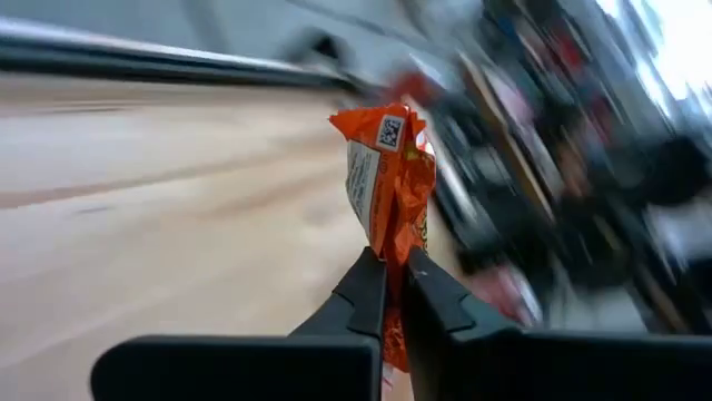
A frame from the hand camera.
Question: Which lies at a shorter distance from the camera: pixel 230,39 or pixel 250,266?
A: pixel 230,39 B: pixel 250,266
Answer: B

Question: Which lies at a shorter distance from the camera: pixel 419,26 or pixel 347,236?
A: pixel 347,236 B: pixel 419,26
Answer: A

Question: Which lies at a shorter distance from the camera: pixel 462,216 or pixel 90,283?
A: pixel 462,216 B: pixel 90,283
Answer: B

Question: Is pixel 373,137 more than 19 centimeters from where the picture was taken?
A: No B: Yes
Answer: A

Question: So how far is pixel 90,283 from pixel 373,137?
A: 23.1 centimeters B: 11.0 centimeters
Answer: A

